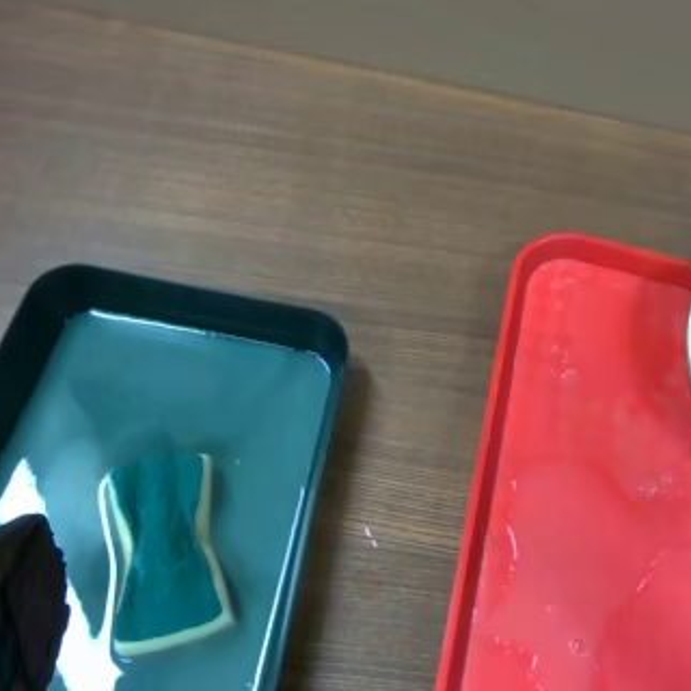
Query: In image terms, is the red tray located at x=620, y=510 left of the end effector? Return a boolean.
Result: False
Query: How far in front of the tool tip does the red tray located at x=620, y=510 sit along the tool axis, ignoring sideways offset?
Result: 10 inches.
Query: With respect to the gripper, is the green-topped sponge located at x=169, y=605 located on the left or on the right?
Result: Left.
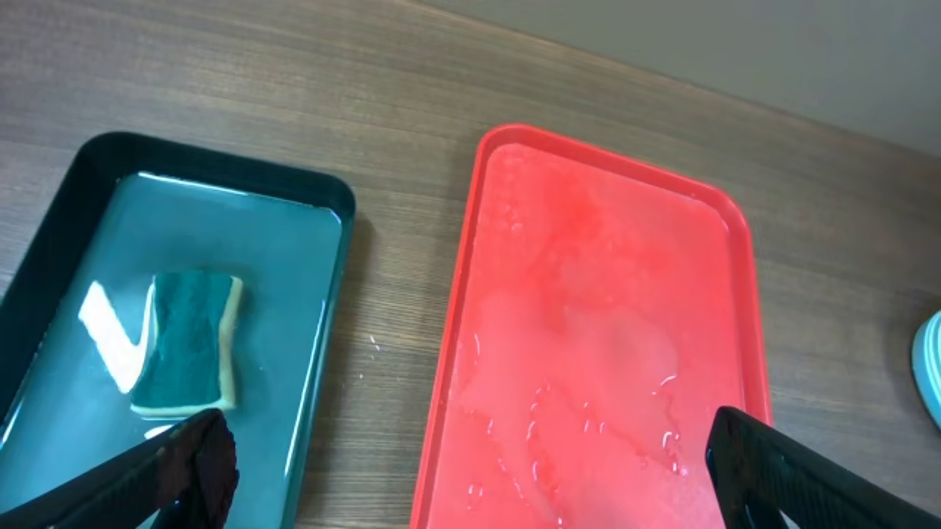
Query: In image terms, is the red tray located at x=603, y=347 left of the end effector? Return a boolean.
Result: False
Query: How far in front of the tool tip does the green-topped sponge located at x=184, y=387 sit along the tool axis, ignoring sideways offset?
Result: 6 inches.
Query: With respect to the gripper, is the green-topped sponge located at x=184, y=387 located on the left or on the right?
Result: Left.
